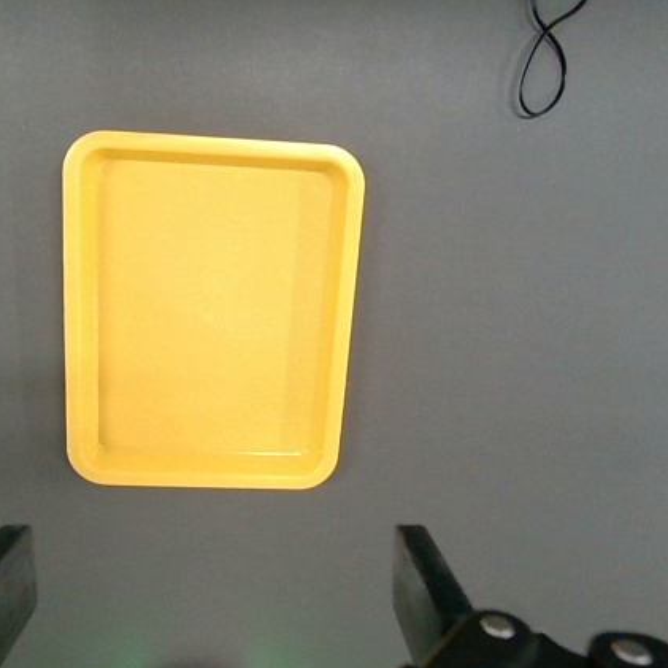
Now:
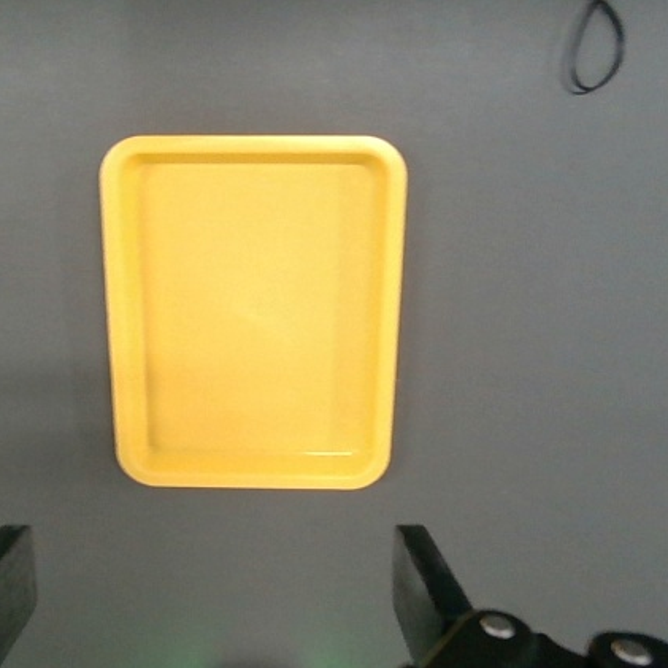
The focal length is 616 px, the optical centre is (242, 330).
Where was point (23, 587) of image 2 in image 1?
on the gripper
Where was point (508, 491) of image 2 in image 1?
[447, 492]
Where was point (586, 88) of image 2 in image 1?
[532, 113]
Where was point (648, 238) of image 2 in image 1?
[581, 257]
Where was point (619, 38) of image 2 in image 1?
[563, 69]
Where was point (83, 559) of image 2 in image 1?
hidden
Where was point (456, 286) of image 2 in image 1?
[406, 294]
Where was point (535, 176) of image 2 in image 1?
[483, 193]
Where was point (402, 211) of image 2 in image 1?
[359, 220]
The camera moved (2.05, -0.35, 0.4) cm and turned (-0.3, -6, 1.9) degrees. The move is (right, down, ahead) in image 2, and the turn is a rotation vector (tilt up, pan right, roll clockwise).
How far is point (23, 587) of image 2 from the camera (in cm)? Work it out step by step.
In image 1: it moves with the camera, so can't triangulate
Estimated depth: about 14.6 cm
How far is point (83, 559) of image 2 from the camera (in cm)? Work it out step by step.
In image 1: hidden, so can't triangulate
Estimated depth: about 67.1 cm
